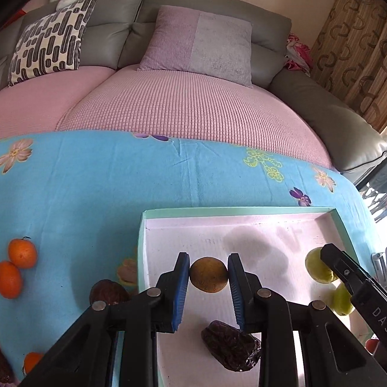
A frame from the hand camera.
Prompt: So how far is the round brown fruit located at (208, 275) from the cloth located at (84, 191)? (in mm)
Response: 171 mm

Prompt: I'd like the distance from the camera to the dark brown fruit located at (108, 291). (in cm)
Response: 11.3 cm

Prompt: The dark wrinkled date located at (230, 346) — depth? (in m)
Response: 0.101 m

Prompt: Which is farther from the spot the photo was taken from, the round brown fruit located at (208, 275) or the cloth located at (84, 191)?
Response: The cloth

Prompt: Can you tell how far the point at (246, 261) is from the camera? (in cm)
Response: 17.9 cm

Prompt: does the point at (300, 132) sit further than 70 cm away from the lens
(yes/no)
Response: No

